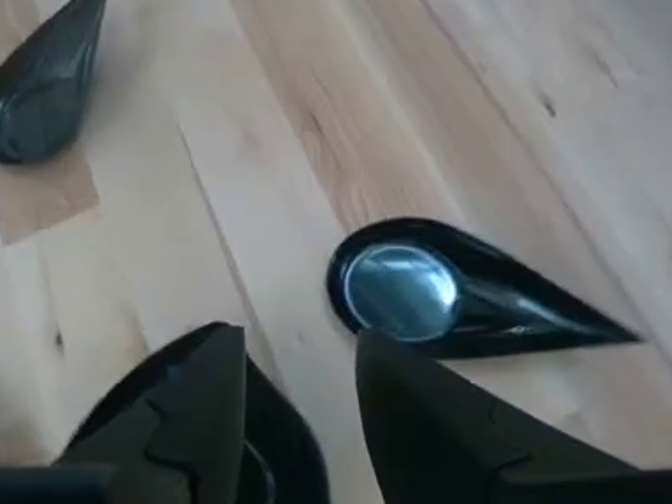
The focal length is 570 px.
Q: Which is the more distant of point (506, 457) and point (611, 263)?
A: point (611, 263)
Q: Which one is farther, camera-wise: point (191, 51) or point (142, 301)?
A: point (191, 51)
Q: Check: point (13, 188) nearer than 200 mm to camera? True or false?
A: false
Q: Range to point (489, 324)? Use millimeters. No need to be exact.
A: 193 mm
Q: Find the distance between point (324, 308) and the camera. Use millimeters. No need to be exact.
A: 215 mm
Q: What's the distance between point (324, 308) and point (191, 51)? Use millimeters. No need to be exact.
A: 134 mm
